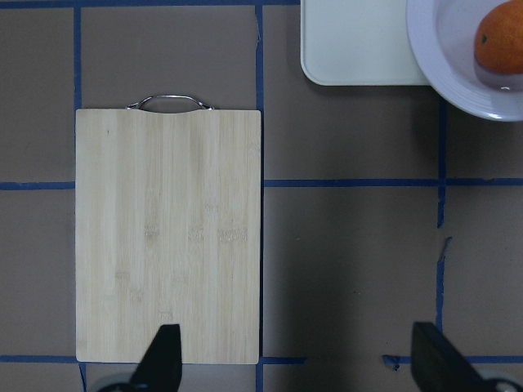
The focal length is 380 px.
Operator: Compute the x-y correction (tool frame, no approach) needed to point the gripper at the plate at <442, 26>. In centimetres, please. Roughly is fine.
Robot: right 20, up 23
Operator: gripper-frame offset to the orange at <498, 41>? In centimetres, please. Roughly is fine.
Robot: right 24, up 20, forward 28
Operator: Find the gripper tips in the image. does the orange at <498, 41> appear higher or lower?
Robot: higher
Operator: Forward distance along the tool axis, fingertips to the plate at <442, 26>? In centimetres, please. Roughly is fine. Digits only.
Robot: 33
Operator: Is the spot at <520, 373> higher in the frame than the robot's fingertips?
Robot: no
